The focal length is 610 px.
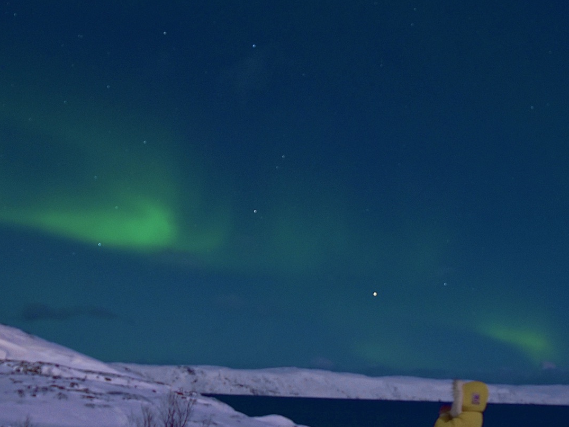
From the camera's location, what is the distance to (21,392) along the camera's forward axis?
32450mm

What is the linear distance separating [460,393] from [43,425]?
81.1ft

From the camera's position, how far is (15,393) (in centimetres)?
3193

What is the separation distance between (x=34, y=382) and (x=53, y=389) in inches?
125

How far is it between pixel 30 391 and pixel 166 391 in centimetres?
1499

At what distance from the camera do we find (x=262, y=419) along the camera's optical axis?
40.8 m

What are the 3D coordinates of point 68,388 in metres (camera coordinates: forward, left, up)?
(36.73, 12.87, -10.49)

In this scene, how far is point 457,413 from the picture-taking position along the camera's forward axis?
6045 millimetres

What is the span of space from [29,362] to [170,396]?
44.1 m

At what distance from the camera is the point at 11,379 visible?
1469 inches

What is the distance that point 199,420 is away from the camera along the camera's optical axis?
3366 centimetres

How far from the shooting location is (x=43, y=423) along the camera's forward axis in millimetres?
27011

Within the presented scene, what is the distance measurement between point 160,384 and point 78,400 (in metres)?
21.1

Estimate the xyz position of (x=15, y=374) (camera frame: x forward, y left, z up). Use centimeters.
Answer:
(4051, 1757, -1061)

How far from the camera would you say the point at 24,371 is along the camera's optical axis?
44431 mm

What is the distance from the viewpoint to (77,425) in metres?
27.8

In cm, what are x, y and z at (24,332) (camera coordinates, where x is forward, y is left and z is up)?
(8098, 3383, -1570)
